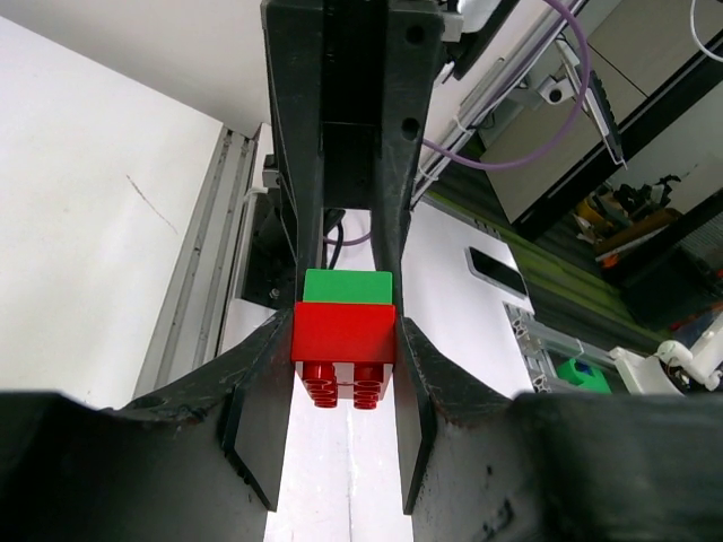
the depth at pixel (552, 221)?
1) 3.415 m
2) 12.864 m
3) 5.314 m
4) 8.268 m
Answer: 1)
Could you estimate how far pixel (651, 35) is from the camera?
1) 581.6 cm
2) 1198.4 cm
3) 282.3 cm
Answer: 3)
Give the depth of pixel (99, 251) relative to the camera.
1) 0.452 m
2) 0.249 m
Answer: 1)
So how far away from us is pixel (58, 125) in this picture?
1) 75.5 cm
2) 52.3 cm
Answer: 2)
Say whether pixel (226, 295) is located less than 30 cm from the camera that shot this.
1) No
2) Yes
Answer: 1)
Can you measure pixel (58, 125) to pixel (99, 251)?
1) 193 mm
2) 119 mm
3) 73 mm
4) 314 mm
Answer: 1)
